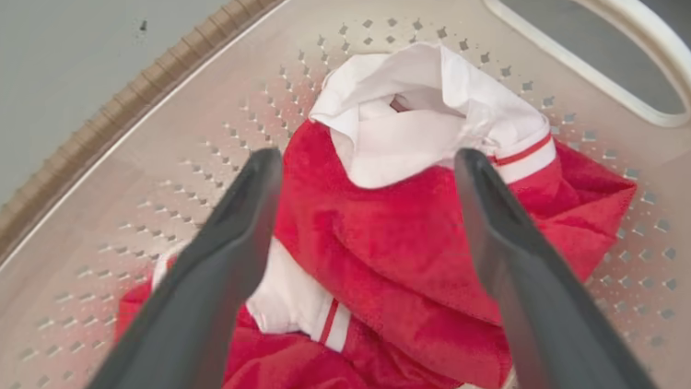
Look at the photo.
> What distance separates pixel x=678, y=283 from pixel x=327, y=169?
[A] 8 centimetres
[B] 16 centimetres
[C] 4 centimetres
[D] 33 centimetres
[B] 16 centimetres
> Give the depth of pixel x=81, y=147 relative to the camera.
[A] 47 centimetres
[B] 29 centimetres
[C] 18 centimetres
[C] 18 centimetres
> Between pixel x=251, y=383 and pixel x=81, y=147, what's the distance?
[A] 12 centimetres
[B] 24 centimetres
[A] 12 centimetres
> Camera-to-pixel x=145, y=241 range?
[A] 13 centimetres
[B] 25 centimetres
[B] 25 centimetres
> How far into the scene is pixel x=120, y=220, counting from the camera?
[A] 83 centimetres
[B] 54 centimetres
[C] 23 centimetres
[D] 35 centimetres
[C] 23 centimetres
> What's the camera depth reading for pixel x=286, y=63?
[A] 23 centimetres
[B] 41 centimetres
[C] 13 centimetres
[A] 23 centimetres
